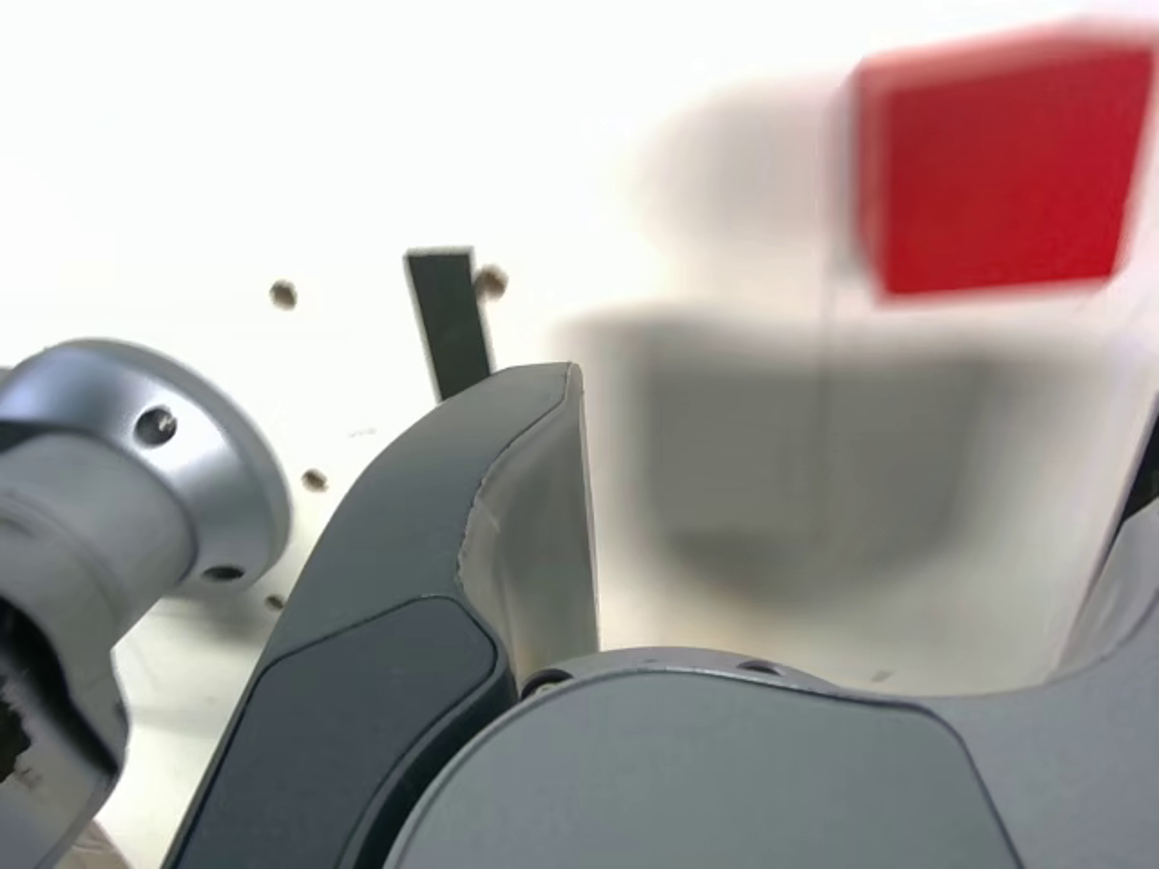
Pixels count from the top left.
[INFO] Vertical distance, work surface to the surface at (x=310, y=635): 5.2 in.
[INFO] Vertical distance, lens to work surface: 7.0 in.
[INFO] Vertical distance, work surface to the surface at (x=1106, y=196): 1.5 in.
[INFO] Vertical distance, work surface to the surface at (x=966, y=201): 1.5 in.
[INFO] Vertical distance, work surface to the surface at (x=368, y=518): 4.5 in.
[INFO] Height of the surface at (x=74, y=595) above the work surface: 2.6 in.
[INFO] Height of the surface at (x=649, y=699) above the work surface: 5.4 in.
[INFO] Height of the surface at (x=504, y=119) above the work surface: 0.0 in.
